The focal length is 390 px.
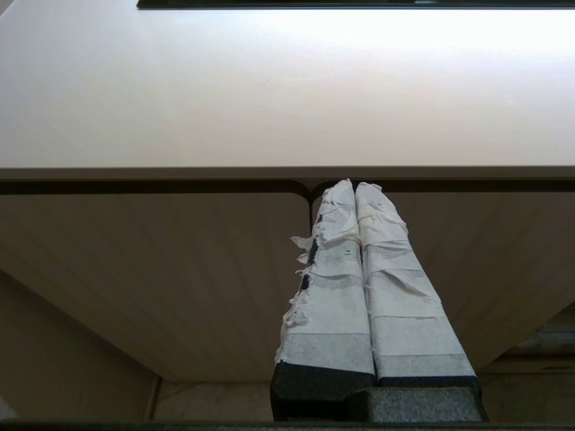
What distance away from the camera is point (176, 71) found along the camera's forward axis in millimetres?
437

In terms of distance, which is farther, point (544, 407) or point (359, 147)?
point (544, 407)

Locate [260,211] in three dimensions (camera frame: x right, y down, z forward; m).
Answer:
(-0.026, -0.004, 0.397)

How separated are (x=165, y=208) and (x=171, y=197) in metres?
0.022

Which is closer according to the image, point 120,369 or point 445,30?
point 445,30

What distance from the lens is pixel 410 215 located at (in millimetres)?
392

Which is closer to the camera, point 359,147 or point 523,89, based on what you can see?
point 359,147

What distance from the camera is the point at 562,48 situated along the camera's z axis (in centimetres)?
43.0

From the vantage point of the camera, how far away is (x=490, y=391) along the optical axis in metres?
1.030

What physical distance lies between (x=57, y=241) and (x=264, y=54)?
12.52 inches

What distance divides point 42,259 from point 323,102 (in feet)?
1.300

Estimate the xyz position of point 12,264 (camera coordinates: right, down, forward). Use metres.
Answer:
(-0.351, 0.063, 0.529)

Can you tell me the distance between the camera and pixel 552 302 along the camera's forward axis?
0.563 meters

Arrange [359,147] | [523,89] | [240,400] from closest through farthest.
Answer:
1. [359,147]
2. [523,89]
3. [240,400]

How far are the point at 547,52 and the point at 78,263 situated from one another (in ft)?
2.041

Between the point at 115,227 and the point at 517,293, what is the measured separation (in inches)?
21.27

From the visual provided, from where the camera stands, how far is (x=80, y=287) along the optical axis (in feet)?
1.897

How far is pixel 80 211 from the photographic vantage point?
16.27 inches

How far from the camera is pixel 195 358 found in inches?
34.92

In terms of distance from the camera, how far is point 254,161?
1.151ft

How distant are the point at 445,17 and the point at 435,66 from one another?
0.110 metres

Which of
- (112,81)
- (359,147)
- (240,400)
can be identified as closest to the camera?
(359,147)

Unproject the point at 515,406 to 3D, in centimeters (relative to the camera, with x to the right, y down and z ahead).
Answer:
(62.3, 52.2, 100.0)
